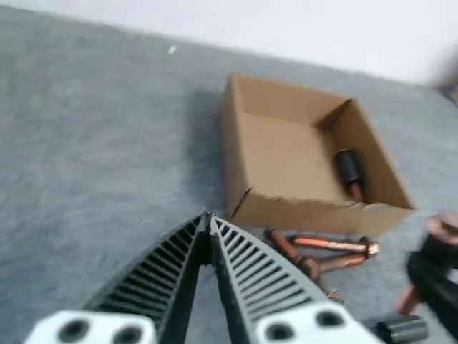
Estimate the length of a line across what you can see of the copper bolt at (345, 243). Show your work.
Physical span ~ 7.1 cm
Opposite edges: (297, 234), (378, 249)
Span in pixels = sqrt((378 - 297)**2 + (249 - 234)**2) = 82 px
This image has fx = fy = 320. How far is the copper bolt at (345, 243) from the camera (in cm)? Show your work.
Depth = focal length * physical span / span in pixels = 320 * 7.1 / 82 = 27.7 cm
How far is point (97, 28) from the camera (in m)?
0.42
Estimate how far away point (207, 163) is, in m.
0.32
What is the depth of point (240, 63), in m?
0.46
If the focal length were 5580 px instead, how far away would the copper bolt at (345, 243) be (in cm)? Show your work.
Depth = focal length * physical span / span in pixels = 5580 * 7.1 / 82 = 483.1 cm
